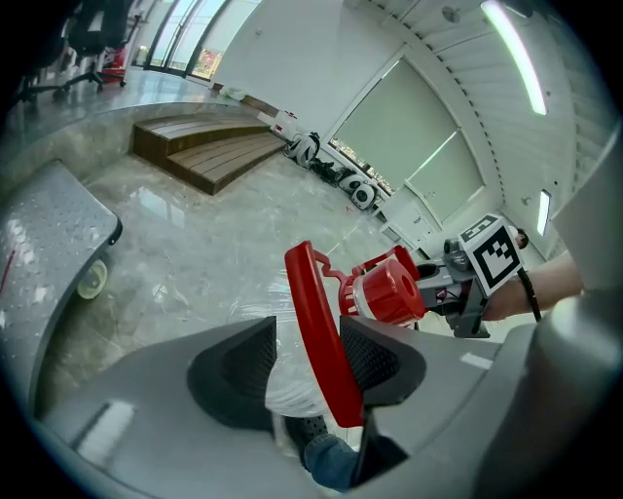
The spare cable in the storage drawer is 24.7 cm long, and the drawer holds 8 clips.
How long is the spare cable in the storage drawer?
The spare cable is 24.7 cm long.
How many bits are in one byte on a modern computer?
Eight bits
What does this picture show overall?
A gripper holds a red plastic object in a bright room with a shiny floor and wooden steps, while a second device with a black-and-white marker is nearby.
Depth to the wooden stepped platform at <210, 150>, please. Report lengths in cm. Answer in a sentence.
I'd say 75.9 cm.
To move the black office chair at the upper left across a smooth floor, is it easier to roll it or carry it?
Roll
